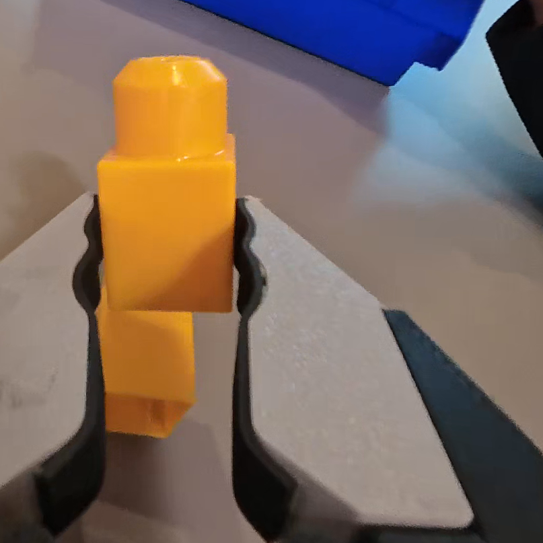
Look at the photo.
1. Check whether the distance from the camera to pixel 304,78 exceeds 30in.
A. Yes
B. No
B. No
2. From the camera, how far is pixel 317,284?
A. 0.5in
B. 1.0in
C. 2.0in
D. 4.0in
D. 4.0in
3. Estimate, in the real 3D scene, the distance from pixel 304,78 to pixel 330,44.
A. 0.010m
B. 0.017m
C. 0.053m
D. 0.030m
D. 0.030m
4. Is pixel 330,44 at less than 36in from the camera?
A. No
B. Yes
B. Yes
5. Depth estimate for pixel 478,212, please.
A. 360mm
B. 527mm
A. 360mm
